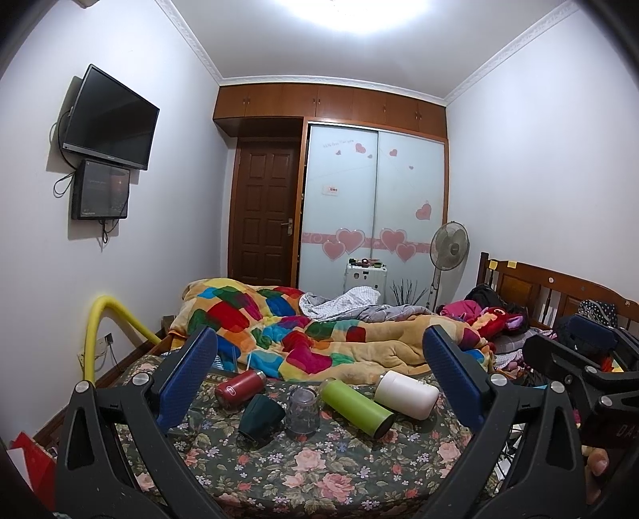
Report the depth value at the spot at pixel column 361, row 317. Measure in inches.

40.9 in.

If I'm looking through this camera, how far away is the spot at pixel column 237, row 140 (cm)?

272.9 cm.

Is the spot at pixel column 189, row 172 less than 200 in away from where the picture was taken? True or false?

True.

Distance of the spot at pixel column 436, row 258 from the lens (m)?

1.836 m.

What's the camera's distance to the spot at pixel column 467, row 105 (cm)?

167.7 cm.

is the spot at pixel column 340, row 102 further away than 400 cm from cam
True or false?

False.

